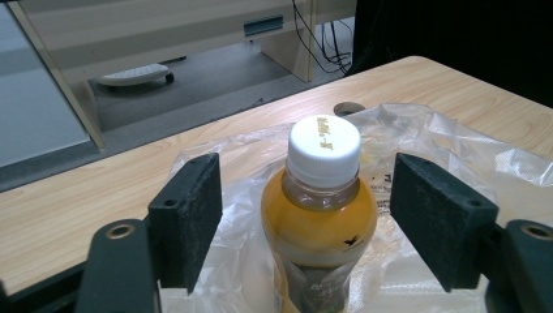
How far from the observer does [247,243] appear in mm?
175

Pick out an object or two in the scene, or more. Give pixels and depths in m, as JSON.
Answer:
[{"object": "bottle", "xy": [320, 215], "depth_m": 0.122}]

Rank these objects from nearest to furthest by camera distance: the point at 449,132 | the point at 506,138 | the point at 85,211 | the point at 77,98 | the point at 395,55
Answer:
the point at 449,132 → the point at 85,211 → the point at 506,138 → the point at 77,98 → the point at 395,55

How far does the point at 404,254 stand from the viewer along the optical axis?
0.774ft

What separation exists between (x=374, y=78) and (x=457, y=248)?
46.9 cm

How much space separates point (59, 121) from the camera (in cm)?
116.7

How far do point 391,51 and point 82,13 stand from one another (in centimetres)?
132.9

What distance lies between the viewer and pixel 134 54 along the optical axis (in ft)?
3.927

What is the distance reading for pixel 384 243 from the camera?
24.7cm

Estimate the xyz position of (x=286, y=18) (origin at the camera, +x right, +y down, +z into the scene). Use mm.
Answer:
(47, -693, 1419)

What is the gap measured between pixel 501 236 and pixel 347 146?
0.056m

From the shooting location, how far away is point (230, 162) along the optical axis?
0.845 ft

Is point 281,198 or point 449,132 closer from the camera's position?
point 281,198

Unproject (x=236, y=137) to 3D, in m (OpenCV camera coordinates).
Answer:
(-0.036, -0.017, 0.253)

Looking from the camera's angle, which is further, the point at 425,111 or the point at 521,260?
the point at 425,111

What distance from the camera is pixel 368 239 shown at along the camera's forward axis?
13.1 cm

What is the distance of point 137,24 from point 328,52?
105.7 cm

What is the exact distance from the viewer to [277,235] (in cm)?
13.2
